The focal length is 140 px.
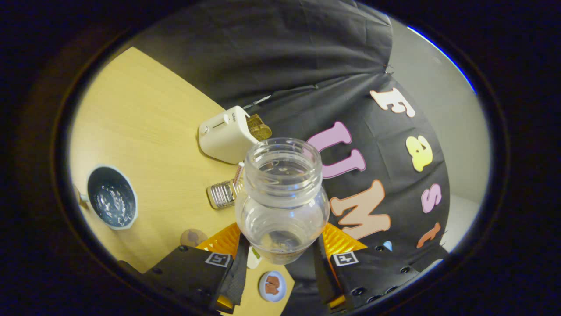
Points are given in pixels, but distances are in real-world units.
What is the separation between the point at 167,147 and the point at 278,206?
362 mm

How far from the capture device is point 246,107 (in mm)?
911

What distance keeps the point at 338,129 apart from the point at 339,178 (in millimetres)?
330

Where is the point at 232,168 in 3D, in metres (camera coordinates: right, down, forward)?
(-0.195, 0.023, 0.528)

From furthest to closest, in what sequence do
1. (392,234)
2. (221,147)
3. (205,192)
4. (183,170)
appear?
1. (392,234)
2. (221,147)
3. (205,192)
4. (183,170)

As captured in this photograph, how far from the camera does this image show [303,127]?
0.842m

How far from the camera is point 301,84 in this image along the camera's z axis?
2.721 ft

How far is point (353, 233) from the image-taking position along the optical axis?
2.035 ft

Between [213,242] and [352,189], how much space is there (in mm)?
733

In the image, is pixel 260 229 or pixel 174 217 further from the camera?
pixel 174 217

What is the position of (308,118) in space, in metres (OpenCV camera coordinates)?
(0.155, -0.319, 0.846)

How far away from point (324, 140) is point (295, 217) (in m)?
0.769

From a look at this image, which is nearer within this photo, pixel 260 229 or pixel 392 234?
pixel 260 229

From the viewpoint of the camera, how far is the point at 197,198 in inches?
12.29

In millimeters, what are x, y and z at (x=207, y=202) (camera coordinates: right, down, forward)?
(-205, 122, 338)

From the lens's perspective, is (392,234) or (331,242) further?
(392,234)

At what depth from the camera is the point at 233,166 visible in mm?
540

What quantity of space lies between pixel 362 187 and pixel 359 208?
0.426ft

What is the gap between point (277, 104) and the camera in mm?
906

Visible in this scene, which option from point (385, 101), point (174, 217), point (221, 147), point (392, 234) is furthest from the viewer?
point (385, 101)

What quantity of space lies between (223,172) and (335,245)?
453mm

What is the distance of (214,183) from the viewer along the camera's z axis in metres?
0.400

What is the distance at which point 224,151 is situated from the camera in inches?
16.65
